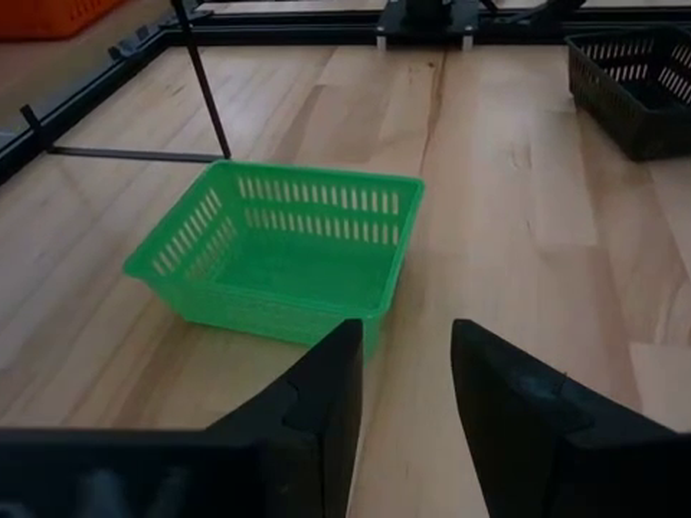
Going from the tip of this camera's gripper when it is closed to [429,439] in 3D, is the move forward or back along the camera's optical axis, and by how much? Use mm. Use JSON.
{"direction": "forward", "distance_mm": 130}

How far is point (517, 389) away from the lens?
0.070 metres

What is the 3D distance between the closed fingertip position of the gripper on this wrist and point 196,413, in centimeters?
19.7

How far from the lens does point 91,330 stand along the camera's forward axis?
0.318 meters

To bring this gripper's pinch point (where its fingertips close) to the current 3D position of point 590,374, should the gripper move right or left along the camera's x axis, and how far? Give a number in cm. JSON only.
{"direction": "right", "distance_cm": 12.2}

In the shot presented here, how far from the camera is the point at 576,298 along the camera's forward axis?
0.290 metres

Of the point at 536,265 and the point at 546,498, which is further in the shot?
the point at 536,265

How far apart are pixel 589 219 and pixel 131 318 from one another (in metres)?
0.336

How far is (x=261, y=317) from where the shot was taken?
269 millimetres

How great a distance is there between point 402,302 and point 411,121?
237 mm

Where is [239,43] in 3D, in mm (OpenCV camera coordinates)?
(-150, -308, 676)

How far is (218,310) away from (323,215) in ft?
0.331

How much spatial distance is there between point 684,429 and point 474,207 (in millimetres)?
202

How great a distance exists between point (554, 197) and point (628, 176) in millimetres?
70

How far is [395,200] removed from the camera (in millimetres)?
306

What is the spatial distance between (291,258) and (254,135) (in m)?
0.193

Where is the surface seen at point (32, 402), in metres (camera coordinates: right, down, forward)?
(-0.185, 0.085, 0.283)

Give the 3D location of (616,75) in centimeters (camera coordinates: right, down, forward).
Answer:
(28.5, -19.3, 47.4)

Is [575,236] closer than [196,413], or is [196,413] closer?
[196,413]

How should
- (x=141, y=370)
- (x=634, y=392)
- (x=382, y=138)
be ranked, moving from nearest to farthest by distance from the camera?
(x=634, y=392) → (x=141, y=370) → (x=382, y=138)

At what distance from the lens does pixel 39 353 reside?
0.309 m

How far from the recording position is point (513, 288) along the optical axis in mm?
303

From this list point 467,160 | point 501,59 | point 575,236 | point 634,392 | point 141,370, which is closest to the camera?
point 634,392

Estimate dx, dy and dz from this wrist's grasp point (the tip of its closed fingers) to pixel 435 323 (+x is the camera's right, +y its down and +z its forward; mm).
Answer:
(41, 20, 182)

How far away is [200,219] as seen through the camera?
32.6cm

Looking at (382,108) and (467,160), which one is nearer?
(467,160)

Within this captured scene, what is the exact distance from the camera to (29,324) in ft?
1.078
